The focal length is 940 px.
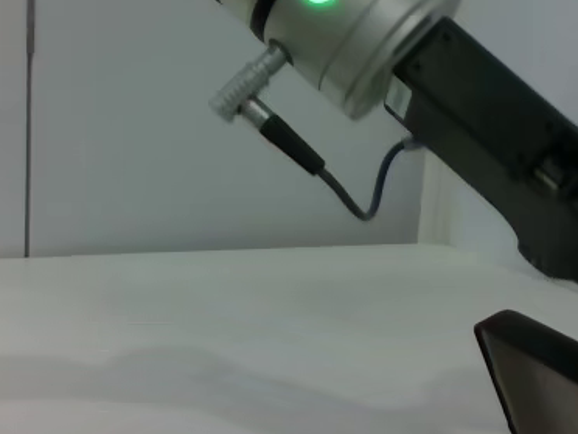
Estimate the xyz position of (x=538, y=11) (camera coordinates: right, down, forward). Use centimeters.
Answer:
(19.4, -16.0, 73.4)

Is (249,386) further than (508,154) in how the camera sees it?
Yes

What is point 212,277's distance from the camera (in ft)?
2.32

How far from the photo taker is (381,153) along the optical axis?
845 millimetres

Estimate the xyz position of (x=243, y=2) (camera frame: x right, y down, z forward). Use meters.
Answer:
(-0.016, -0.075, 0.328)

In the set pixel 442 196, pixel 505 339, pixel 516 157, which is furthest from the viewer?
pixel 442 196

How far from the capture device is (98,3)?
69.5cm

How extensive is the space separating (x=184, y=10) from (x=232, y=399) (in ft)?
1.18

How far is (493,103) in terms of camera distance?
306 millimetres

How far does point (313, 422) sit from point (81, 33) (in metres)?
0.38

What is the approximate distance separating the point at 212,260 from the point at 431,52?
1.534 ft

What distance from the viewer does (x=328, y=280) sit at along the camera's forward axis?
72.2 centimetres

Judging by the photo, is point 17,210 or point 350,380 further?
point 17,210

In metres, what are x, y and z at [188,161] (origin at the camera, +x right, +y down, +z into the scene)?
(-0.082, -0.046, 0.765)

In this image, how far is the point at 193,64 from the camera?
742 millimetres

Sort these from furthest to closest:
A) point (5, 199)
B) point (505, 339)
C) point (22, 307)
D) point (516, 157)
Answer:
point (5, 199)
point (22, 307)
point (505, 339)
point (516, 157)

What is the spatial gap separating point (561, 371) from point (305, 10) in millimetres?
155

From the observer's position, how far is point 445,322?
63.3cm

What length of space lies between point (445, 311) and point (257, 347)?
0.16 metres

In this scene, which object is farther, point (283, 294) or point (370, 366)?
point (283, 294)

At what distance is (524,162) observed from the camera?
303 millimetres

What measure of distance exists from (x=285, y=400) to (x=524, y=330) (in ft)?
0.53

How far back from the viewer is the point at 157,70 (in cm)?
73.0
